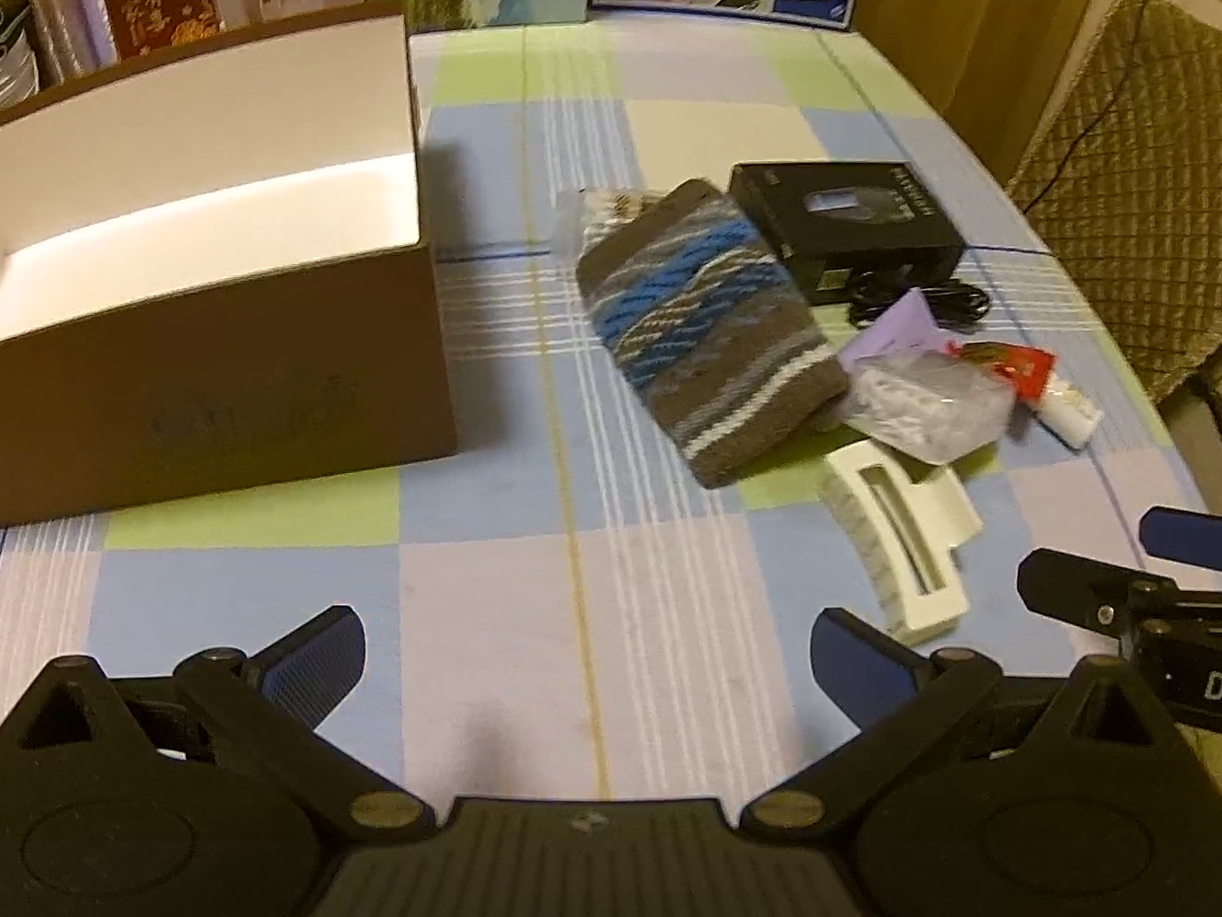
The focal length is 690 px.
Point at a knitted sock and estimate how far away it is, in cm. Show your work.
Position in the image: (715, 337)
Edges: (630, 383), (788, 275)
Span in the image = sqrt((788 - 630)**2 + (383 - 275)**2) = 191 px
Real span ~ 8.6 cm
Depth = focal length * real span / span in the image = 690 * 8.6 / 191 = 31.1 cm
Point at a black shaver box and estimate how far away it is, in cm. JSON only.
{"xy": [837, 221], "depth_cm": 33.8}
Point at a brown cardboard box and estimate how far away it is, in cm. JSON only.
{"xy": [40, 345], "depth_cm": 17.8}
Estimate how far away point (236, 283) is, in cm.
18.7
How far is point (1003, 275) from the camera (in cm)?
39.3
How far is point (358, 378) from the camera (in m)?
0.238
